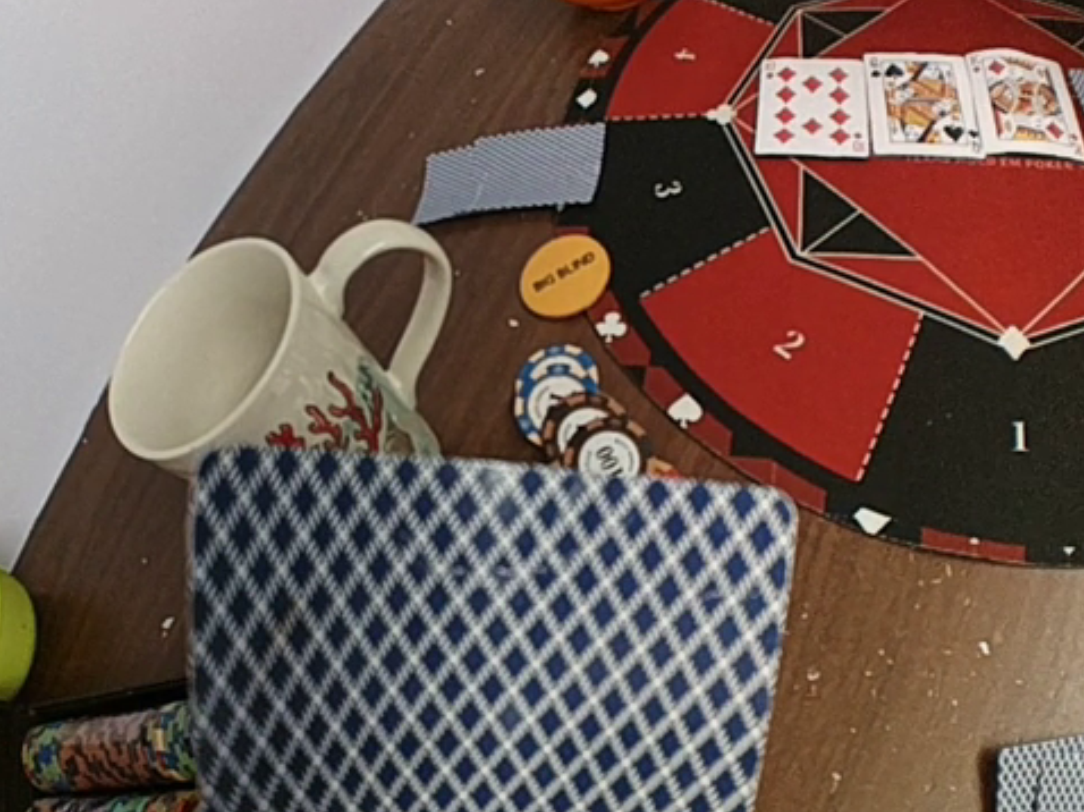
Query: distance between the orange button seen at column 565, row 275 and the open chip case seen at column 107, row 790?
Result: 13.9 inches
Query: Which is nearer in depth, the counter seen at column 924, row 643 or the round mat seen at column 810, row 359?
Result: the counter
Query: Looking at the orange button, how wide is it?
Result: 1.9 inches
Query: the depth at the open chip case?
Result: 12.8 inches
